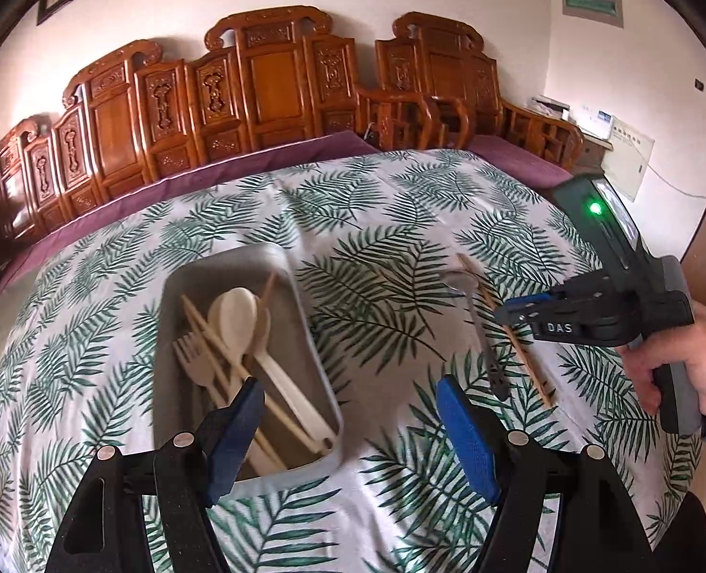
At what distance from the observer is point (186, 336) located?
226 mm

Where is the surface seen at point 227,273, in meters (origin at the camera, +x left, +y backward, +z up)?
(0.125, -0.272, 0.014)

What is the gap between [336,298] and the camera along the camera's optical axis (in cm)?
29.2

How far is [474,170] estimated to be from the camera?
1.862 feet

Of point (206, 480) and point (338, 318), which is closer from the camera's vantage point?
point (206, 480)

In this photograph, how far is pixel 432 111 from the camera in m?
0.65

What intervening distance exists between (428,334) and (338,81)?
118.9 cm

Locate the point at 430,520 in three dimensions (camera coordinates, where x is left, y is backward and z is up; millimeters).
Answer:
(-52, -143, -154)

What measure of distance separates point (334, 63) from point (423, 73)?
42.2 cm

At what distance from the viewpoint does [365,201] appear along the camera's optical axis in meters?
0.44

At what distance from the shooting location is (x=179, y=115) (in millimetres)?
868

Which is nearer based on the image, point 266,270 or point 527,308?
point 527,308

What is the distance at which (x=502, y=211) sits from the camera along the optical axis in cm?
43.0

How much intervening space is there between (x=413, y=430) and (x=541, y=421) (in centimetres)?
11.4

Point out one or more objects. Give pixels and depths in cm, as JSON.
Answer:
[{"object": "grey tray", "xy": [313, 359], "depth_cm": 23.5}, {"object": "metal spoon", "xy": [476, 324], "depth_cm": 26.1}, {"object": "fork", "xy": [193, 362], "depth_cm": 21.7}]

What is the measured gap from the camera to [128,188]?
2.998 ft

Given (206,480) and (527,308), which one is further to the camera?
(527,308)

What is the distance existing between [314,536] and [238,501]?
2.31 inches
